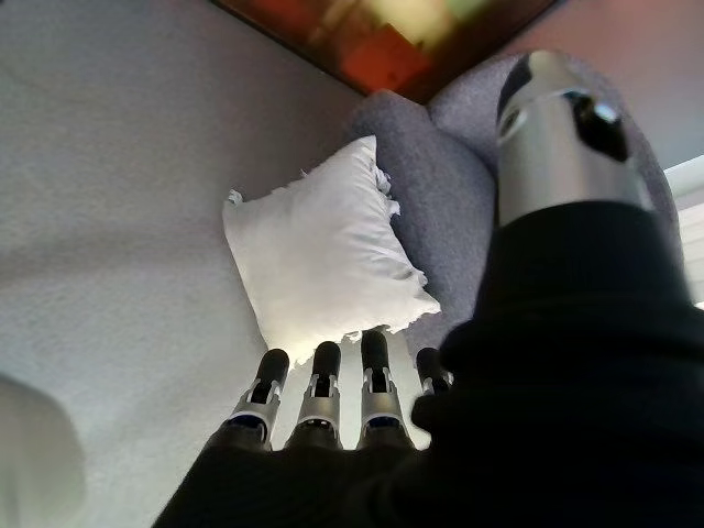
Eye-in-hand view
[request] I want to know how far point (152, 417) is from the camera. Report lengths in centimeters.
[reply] approx. 56.5 cm
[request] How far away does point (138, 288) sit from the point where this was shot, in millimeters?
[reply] approx. 608 mm
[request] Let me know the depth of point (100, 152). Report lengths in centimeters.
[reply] approx. 63.6 cm
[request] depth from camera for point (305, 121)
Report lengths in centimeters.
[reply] approx. 110.3 cm
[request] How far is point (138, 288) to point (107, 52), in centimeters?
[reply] approx. 52.2 cm
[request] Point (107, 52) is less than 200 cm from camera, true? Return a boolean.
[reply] true
